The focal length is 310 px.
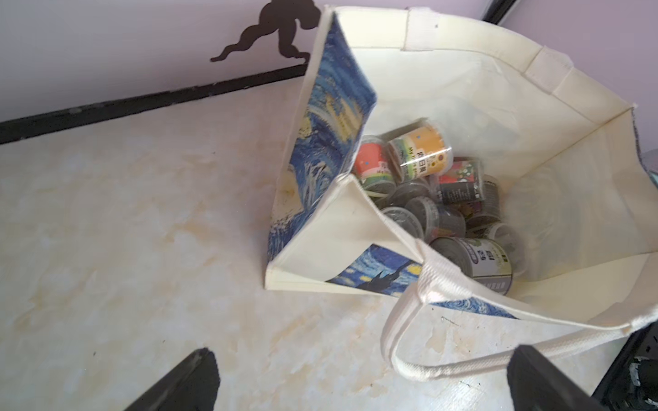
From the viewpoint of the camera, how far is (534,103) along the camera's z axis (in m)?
0.329

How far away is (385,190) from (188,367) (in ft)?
1.072

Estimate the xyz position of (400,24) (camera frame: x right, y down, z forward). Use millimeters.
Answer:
(65, -151, 262)

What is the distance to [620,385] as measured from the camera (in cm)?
48.9

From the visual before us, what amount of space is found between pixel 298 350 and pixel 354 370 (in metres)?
0.079

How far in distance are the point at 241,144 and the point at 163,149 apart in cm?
10.6

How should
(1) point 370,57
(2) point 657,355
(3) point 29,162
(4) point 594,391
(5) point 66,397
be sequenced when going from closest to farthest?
(1) point 370,57 → (5) point 66,397 → (3) point 29,162 → (4) point 594,391 → (2) point 657,355

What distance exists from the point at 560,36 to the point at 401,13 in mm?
721

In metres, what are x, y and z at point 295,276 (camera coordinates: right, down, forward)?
(-0.041, 0.087, 0.410)

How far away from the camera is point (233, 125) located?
501mm

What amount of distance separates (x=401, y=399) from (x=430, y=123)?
13.65 inches

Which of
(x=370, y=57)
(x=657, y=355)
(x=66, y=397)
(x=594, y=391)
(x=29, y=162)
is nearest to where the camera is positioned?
(x=370, y=57)

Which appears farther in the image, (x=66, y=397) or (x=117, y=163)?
(x=117, y=163)

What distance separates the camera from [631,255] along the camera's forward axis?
0.900 ft

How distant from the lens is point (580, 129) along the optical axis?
1.053 ft

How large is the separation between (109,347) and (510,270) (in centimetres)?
46.4

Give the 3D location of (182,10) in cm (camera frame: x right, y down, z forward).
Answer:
(-19.8, -24.9, 43.1)

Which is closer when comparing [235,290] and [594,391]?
[235,290]

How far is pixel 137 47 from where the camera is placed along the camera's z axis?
1.453 ft

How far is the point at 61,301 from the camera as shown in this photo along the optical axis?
373 millimetres

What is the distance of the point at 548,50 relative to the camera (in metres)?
0.295

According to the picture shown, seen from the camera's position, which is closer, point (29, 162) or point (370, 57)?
point (370, 57)

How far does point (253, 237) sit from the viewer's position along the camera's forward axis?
445 millimetres
